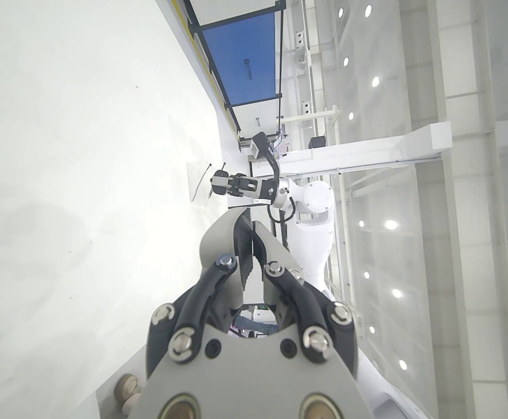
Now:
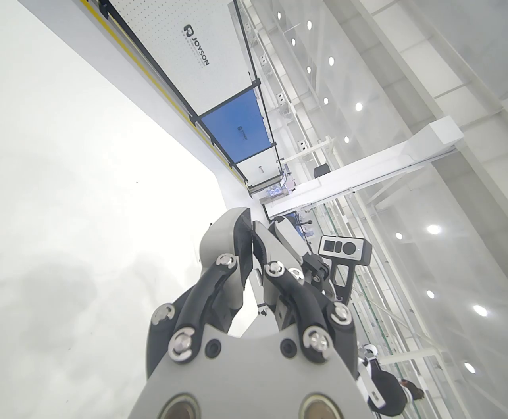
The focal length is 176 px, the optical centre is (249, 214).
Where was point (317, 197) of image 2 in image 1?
[304, 169]
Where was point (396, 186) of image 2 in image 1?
[376, 177]
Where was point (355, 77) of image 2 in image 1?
[385, 44]
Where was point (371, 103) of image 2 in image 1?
[388, 82]
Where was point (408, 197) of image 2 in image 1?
[382, 190]
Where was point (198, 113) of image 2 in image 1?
[200, 22]
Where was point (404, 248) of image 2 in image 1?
[361, 235]
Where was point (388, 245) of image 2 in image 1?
[350, 229]
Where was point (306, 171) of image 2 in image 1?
[302, 138]
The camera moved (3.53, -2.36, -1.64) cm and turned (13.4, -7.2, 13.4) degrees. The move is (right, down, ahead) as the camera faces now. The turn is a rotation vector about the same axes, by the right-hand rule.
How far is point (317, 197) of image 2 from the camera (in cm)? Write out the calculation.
In image 1: (304, 169)
Lens distortion: small
With the camera's turn undone = (304, 169) rotated by (-13.4, 7.2, -13.4) degrees = (319, 196)
Shift in x = 319 - 317 = 2 px, too small to triangulate
Depth by eye: about 342.5 cm
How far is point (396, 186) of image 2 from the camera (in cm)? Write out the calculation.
In image 1: (376, 177)
Lens distortion: small
With the camera's turn undone = (376, 177) rotated by (-13.4, 7.2, -13.4) degrees = (398, 184)
Shift in x = 398 - 396 = 2 px, too small to triangulate
Depth by eye: about 357.7 cm
